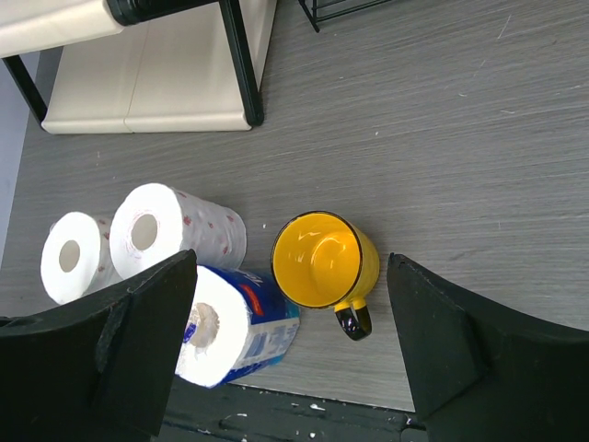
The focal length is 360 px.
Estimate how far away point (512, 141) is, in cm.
34.7
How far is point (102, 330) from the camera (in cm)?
8.0
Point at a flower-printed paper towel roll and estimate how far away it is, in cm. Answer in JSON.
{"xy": [76, 264], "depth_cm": 41.4}
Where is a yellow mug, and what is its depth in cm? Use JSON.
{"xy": [326, 266], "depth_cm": 39.2}
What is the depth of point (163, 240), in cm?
36.0
